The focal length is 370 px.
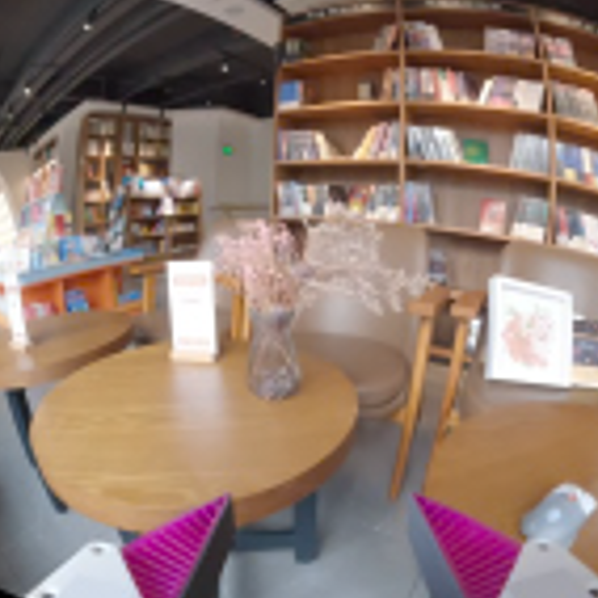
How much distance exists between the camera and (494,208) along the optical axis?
1.96 meters

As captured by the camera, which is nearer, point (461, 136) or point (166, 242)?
point (461, 136)

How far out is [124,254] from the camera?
9.042 ft

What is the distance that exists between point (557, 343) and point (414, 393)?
1.517ft

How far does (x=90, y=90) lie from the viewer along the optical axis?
3.82 meters

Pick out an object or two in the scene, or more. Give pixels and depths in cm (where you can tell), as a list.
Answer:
- round wooden desk (183, 431): 49.0 cm
- clear vase (271, 326)

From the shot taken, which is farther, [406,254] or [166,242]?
[166,242]

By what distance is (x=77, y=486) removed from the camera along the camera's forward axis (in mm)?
349

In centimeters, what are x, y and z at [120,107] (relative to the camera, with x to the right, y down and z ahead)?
(-271.6, -302.9, 451.1)

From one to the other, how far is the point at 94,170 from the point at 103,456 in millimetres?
5224

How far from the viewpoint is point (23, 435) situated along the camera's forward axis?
78.8 cm

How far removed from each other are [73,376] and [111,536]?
1.752ft

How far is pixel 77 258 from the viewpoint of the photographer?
2404 millimetres

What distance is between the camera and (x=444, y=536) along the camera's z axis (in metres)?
0.10

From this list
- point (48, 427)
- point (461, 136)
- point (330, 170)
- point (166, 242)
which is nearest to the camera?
point (48, 427)

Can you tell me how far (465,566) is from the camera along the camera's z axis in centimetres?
7.9

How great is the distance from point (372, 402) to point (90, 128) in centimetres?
543.5

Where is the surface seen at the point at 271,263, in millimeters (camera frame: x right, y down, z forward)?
(-40, -53, 531)
